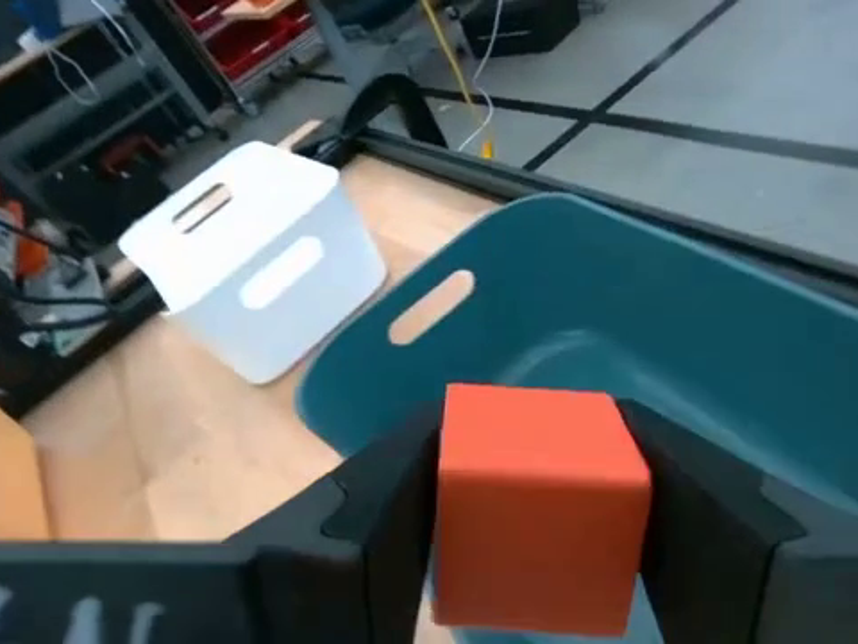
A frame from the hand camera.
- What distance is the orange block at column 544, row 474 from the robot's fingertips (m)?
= 0.031
